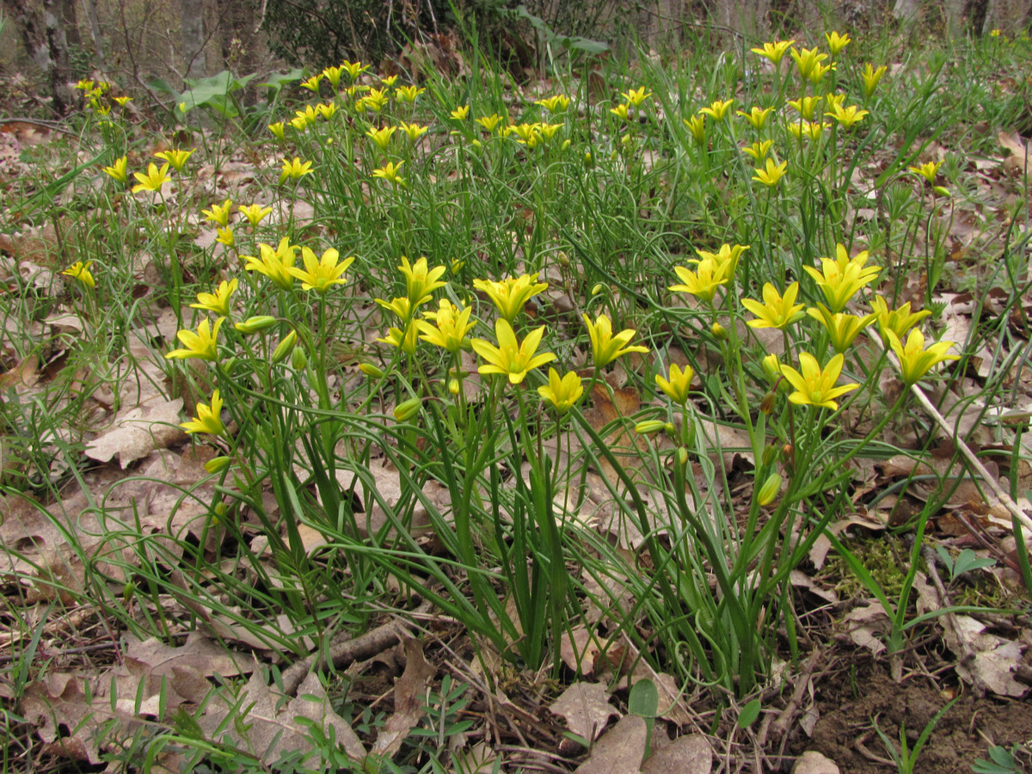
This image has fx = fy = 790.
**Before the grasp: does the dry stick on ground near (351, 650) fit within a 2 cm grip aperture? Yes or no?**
yes

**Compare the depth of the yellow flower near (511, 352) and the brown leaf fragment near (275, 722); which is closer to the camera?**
the yellow flower

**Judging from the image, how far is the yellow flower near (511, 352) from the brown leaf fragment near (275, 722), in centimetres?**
about 16.1 cm

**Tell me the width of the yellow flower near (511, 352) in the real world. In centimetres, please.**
about 2.5 cm

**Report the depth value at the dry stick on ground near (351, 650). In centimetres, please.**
about 31.8 cm

